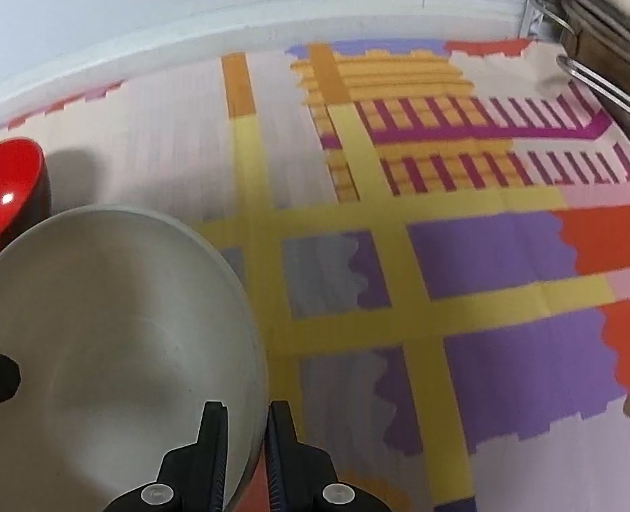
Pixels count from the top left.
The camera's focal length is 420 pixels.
Pixel (191, 35) further away than pixel (553, 169)? yes
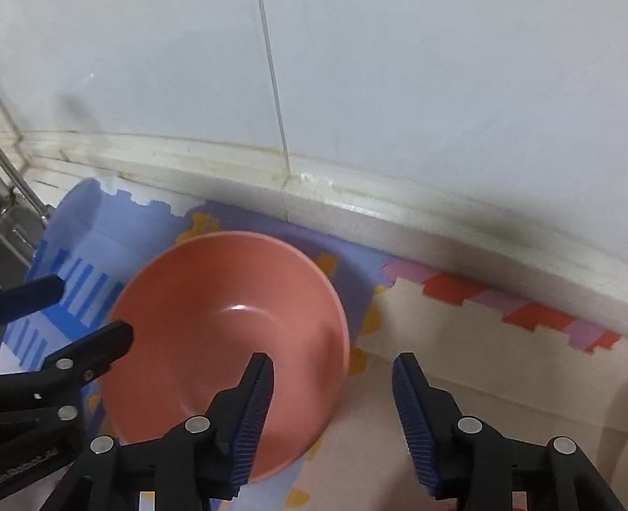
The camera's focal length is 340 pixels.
Pixel (389, 7) further away than pixel (368, 81)? no
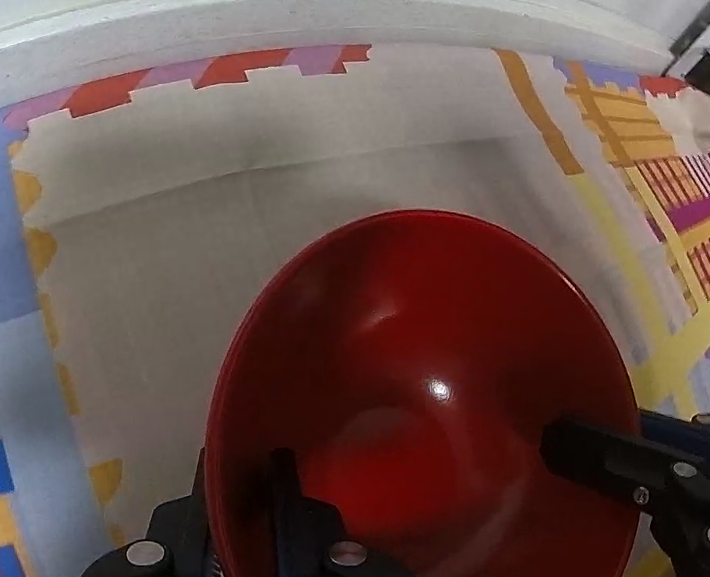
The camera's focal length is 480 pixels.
Pixel (533, 344) further away than pixel (383, 571)? yes
